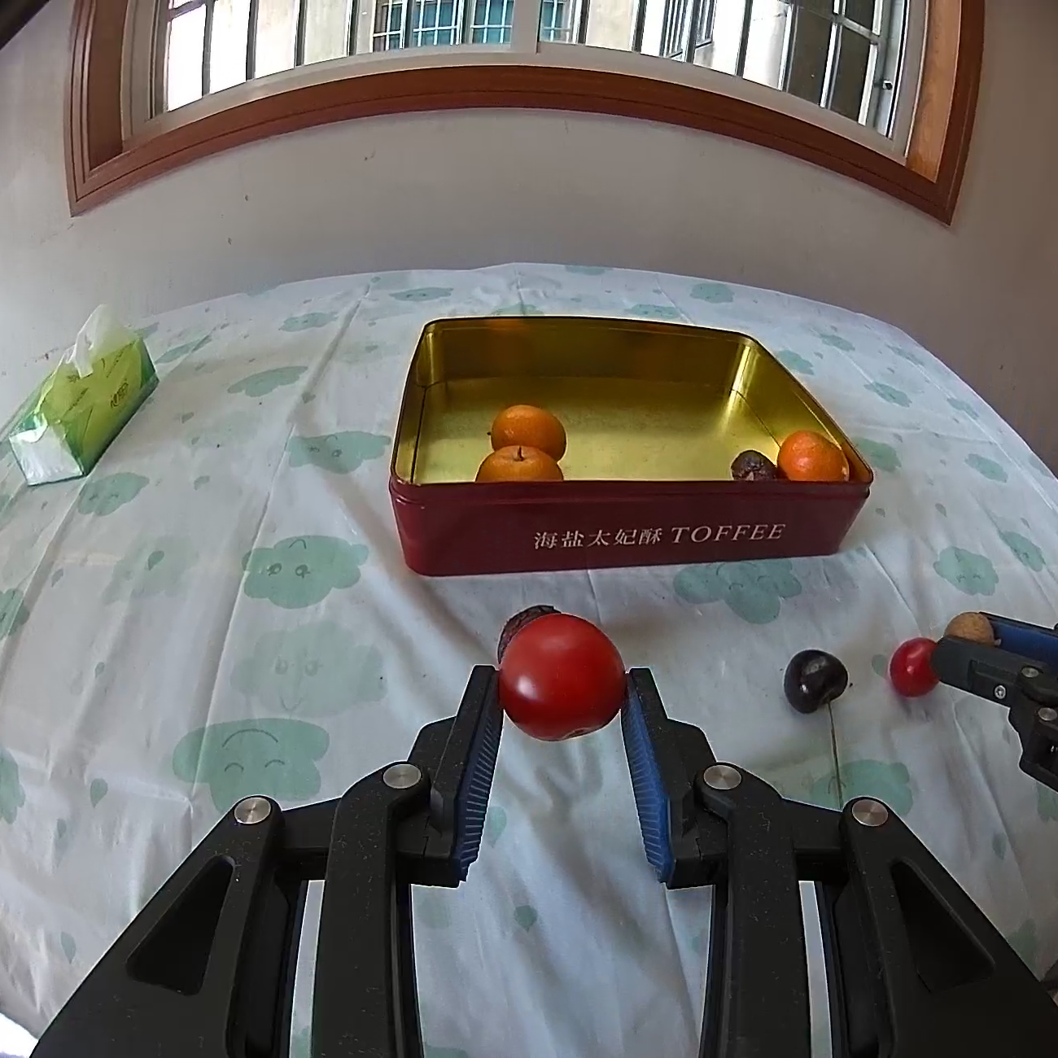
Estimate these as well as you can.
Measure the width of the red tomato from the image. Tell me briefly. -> The true width of the red tomato is 3 cm.
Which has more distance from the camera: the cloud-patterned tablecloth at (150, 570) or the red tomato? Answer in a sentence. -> From the camera's viewpoint, the farther of the red tomato and the cloud-patterned tablecloth is the cloud-patterned tablecloth.
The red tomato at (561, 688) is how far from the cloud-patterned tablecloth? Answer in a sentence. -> The red tomato lies at a distance from the cloud-patterned tablecloth of about 24 cm.
